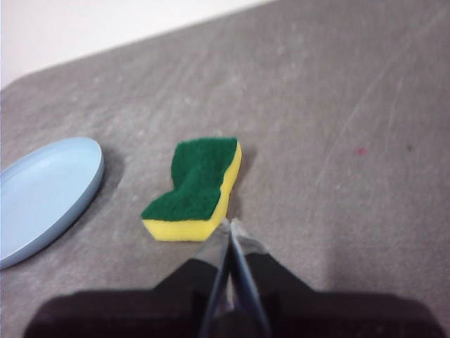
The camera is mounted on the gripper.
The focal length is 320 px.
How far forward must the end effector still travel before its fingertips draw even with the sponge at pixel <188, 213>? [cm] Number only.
10.2

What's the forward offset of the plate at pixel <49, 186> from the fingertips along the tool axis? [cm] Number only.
25.1

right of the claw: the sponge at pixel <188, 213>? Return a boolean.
false

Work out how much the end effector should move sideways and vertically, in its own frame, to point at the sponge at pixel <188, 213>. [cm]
3.3 to the left, 4.9 down

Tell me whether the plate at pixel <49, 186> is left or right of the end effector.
left

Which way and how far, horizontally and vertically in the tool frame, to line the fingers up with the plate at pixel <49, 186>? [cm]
22.7 to the left, 9.5 down

